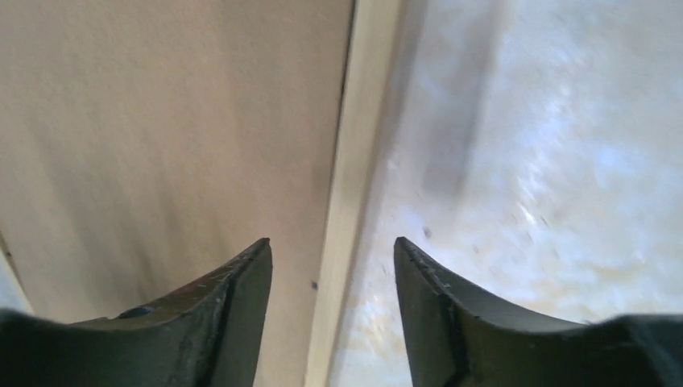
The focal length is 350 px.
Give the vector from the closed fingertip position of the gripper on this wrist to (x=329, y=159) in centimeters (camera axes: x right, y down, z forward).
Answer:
(-0.3, -3.9, 2.9)

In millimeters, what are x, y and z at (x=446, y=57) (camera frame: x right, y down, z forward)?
(43, -57, 142)

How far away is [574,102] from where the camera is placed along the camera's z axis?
135 millimetres

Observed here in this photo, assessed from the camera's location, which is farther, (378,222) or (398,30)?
(378,222)

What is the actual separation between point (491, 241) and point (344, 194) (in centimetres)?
7.9

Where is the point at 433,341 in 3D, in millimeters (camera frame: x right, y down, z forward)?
(24, 38, 91)

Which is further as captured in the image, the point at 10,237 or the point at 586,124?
the point at 10,237

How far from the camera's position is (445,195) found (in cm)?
17.1

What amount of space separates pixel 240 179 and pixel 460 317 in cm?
15.8

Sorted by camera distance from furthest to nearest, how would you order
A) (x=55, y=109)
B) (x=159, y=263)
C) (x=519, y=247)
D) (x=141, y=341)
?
(x=159, y=263), (x=55, y=109), (x=519, y=247), (x=141, y=341)

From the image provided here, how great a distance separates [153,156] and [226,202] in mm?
55

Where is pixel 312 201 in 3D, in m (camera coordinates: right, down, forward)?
(-0.016, 0.003, 0.193)

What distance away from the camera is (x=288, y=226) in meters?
0.207

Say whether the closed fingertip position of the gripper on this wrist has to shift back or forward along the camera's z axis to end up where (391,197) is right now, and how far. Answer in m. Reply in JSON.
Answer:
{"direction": "forward", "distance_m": 0.032}

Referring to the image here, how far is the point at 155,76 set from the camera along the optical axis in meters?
0.187

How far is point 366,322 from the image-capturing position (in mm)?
232

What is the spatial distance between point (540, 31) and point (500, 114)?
0.033 meters

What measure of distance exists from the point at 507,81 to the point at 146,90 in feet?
0.607

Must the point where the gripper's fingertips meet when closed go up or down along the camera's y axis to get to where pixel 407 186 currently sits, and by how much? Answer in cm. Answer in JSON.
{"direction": "up", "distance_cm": 2.5}

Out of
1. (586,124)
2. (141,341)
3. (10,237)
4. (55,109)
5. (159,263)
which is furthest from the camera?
(10,237)

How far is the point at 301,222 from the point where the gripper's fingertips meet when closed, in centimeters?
5.7

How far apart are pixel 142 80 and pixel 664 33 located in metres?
0.233

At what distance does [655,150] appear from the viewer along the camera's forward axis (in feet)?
0.438

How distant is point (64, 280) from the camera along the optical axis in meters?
0.339

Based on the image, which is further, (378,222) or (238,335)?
(378,222)

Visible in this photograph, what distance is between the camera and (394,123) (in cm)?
16.2

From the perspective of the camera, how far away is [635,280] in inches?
6.31
